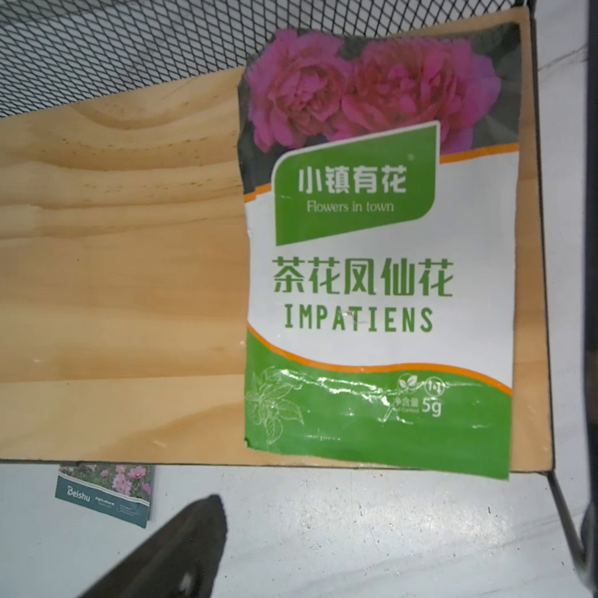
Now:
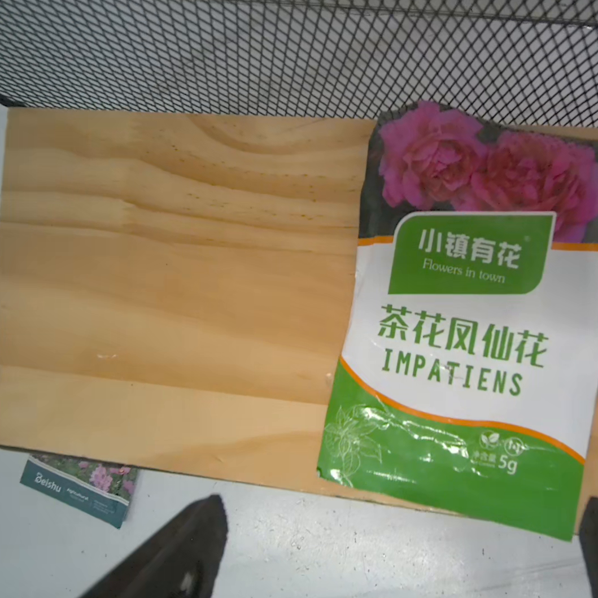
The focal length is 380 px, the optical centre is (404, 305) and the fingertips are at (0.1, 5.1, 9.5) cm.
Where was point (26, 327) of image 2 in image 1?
out of view
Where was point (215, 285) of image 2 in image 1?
[124, 272]
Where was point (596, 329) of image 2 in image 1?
[502, 242]
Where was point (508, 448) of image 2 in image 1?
[429, 389]
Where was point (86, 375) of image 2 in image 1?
[28, 381]
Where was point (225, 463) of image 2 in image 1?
[164, 447]
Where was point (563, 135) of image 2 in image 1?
[440, 33]
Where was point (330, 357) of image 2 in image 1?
[240, 324]
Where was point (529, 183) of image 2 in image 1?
[404, 94]
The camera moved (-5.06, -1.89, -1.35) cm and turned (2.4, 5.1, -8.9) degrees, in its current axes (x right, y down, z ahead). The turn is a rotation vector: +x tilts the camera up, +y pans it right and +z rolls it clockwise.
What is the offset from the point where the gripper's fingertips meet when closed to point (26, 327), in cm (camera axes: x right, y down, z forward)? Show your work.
In image 1: out of view, so can't triangulate
Depth ≈ 17.9 cm
Right of the camera = (x − centre x) × depth ÷ focal length = (26 − 404) × 17.9 ÷ 380 = -17.8 cm
Down from the camera = (y − centre y) × depth ÷ focal length = (327 − 305) × 17.9 ÷ 380 = 1.0 cm
Offset = (right, down, depth) − fingertips = (-17.8, 1.0, 17.9) − (0.1, 5.1, 9.5) = (-17.9, -4.1, 8.4) cm
If I closed now, would that point be between the fingertips? no
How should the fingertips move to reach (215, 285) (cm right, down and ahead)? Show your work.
In image 1: (124, 272)
Lens distortion: small
Without the rotation = (124, 272) rotated by (-2.4, -5.1, 8.9) degrees = (78, 238)
Parallax in x = 78 − 215 = -137 px
Pixels from centre = 78 − 404 = -326 px
Depth = (focal length × move right − pixels from centre × move ahead) ÷ parallax = (380 × (-5.06) − (-326) × (-1.35)) ÷ (-137) = (-1922.8 − 440.1) ÷ (-137) = -2362.9 ÷ (-137) = 17.2 cm
Right of the camera = (x − centre x) × depth ÷ focal length = (215 − 404) × 17.2 ÷ 380 = -8.6 cm
Down from the camera = (y − centre y) × depth ÷ focal length = (285 − 305) × 17.2 ÷ 380 = -0.9 cm
Offset = (right, down, depth) − fingertips = (-8.6, -0.9, 17.2) − (0.1, 5.1, 9.5) = (-8.7, -6.0, 7.7) cm
If I closed now, would that point be between the fingertips? no
